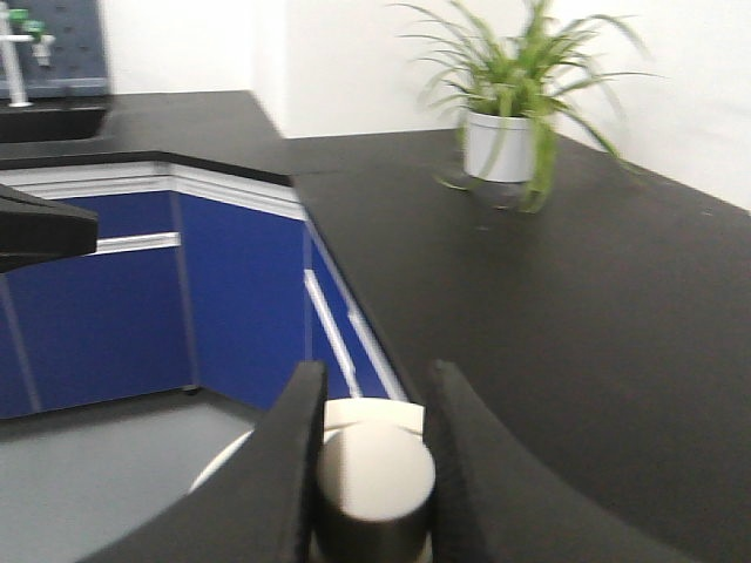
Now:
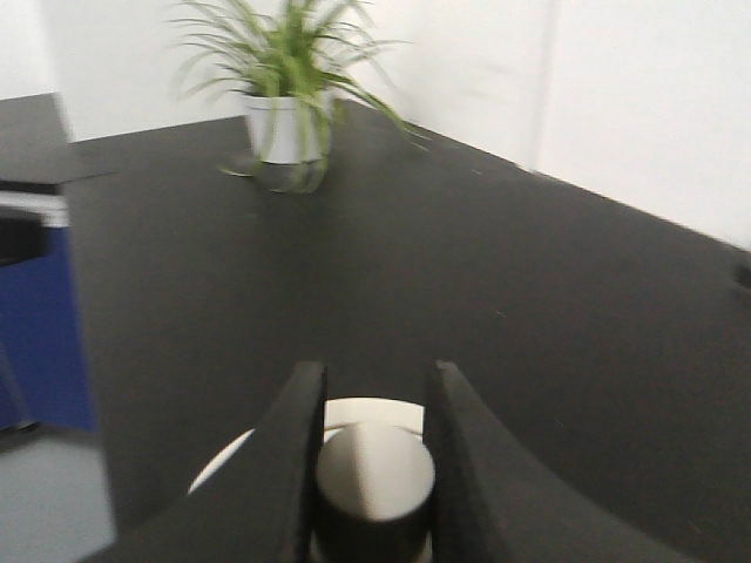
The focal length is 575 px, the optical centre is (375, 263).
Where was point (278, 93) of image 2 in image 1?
[510, 113]
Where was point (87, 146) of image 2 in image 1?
[301, 142]
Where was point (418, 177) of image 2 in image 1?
[643, 212]
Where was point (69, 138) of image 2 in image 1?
[286, 134]
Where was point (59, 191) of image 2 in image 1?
[291, 183]
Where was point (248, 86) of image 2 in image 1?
[476, 103]
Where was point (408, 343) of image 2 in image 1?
[703, 380]
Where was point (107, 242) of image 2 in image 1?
[356, 235]
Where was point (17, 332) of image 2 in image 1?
[210, 303]
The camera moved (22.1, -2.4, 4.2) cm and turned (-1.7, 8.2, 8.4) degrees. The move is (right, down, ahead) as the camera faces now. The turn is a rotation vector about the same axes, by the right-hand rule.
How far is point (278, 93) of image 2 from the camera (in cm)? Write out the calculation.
Match in image 1: (510, 113)
Lens distortion: small
Without the rotation = (510, 113) rotated by (1.7, -8.2, -8.4) degrees = (402, 86)
Parallax in x = 402 - 278 = 124 px
Pixels from centre = 402 - 375 = 27 px
Depth = (focal length * move right - pixels from centre * move ahead) / parallax = (575 * 22.1 - 27 * 4.2) / 124 = (12707.5 - 113.4) / 124 = 12594.1 / 124 = 101.6 cm
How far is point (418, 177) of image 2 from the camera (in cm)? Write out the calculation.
Match in image 1: (643, 212)
Lens distortion: small
Without the rotation = (643, 212) rotated by (1.7, -8.2, -8.4) degrees = (539, 167)
Parallax in x = 539 - 418 = 121 px
Pixels from centre = 539 - 375 = 164 px
Depth = (focal length * move right - pixels from centre * move ahead) / parallax = (575 * 22.1 - 164 * 4.2) / 121 = (12707.5 - 688.8) / 121 = 12018.7 / 121 = 99.3 cm
